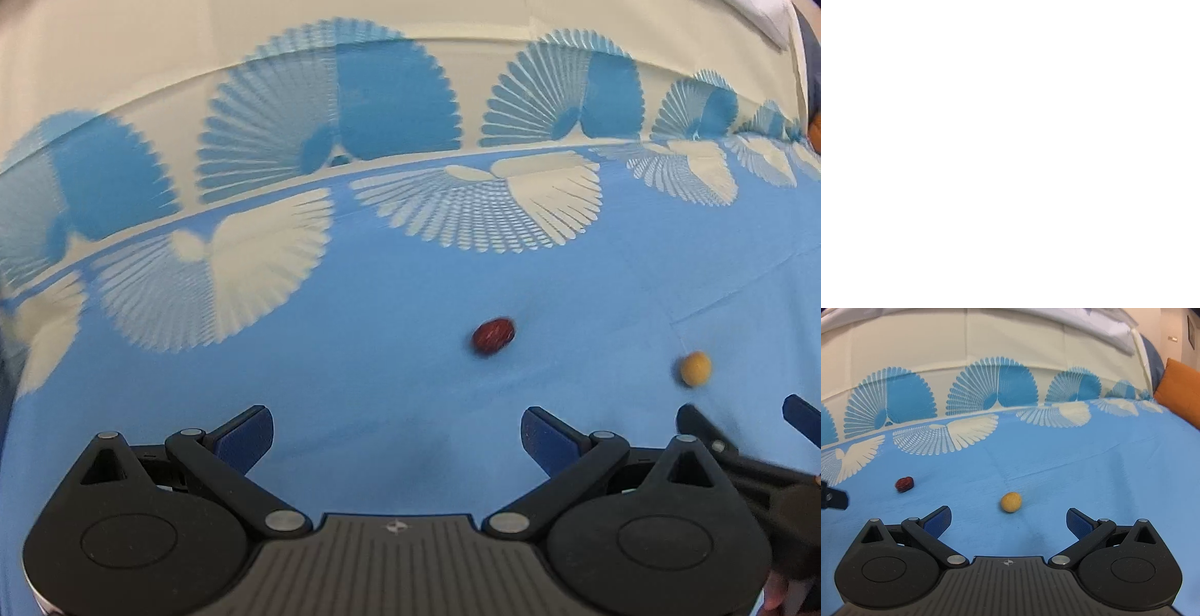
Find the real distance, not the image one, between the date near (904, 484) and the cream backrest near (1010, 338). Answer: 44.7 centimeters
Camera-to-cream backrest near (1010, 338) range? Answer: 39.9 centimeters
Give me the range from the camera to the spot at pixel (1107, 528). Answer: 7.8 centimeters
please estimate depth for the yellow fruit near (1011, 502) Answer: 21.8 centimeters
